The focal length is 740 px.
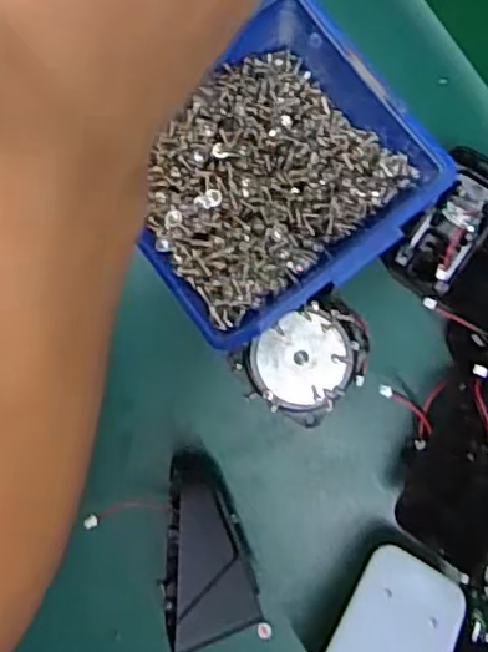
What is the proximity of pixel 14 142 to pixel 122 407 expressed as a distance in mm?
200

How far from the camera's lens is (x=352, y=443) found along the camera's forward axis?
0.356 m

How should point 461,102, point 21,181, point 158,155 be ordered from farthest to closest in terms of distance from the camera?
point 461,102
point 158,155
point 21,181

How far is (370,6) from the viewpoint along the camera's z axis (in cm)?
35.9

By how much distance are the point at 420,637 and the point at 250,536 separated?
0.079 metres

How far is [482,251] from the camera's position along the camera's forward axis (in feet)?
1.113

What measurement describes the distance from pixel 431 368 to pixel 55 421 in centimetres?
18.5

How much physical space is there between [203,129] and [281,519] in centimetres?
17.9

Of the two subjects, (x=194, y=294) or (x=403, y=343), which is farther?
(x=403, y=343)

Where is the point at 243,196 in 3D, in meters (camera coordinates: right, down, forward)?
(0.000, -0.057, 0.318)

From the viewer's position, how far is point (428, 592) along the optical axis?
1.090 feet

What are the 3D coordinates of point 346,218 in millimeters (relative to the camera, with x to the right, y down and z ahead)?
(44, -47, 316)

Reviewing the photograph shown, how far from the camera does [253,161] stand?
32.3 centimetres

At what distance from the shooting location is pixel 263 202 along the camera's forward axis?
318 mm

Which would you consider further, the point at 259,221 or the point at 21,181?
the point at 259,221

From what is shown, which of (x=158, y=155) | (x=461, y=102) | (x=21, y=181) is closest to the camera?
(x=21, y=181)

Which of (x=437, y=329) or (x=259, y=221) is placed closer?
(x=259, y=221)

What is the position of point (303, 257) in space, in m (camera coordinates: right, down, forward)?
(0.025, -0.030, 0.314)

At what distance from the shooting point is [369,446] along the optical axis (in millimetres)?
356

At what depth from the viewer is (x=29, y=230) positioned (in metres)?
0.188

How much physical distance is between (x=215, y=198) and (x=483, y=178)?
0.407 ft

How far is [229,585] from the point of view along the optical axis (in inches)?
12.98
